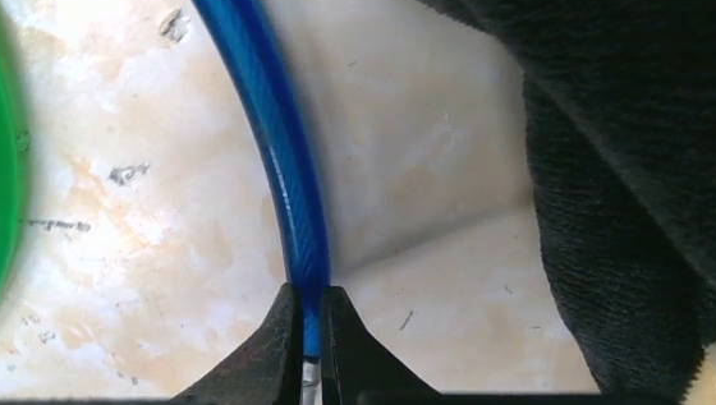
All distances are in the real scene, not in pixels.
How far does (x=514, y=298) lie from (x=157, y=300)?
0.107 meters

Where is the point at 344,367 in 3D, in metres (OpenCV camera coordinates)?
(-0.002, 0.027, 0.088)

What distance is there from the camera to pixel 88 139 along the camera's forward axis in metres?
0.132

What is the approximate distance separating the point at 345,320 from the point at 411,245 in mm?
50

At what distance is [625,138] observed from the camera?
0.071 metres

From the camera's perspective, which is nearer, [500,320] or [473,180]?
[473,180]

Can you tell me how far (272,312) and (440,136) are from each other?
64 mm

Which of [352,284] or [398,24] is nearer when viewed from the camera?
[398,24]

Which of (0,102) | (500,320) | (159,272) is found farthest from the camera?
(500,320)

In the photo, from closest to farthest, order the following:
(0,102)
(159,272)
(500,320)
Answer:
1. (0,102)
2. (159,272)
3. (500,320)

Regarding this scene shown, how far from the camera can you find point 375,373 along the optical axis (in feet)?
0.281

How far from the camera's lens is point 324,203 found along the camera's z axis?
0.488ft

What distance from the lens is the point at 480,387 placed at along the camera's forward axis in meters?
0.186

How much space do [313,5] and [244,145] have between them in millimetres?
37

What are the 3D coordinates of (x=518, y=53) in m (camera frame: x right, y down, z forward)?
(0.022, -0.020, 0.076)

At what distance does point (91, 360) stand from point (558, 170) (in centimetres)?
13.8

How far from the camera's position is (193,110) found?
0.133 metres

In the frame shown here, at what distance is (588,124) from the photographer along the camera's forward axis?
7.6cm

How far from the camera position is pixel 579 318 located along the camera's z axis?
0.447 ft

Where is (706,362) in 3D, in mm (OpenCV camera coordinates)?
(75, 34, 119)

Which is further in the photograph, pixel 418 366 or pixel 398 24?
pixel 418 366

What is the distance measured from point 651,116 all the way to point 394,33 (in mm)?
79

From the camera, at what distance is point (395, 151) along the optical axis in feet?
0.479
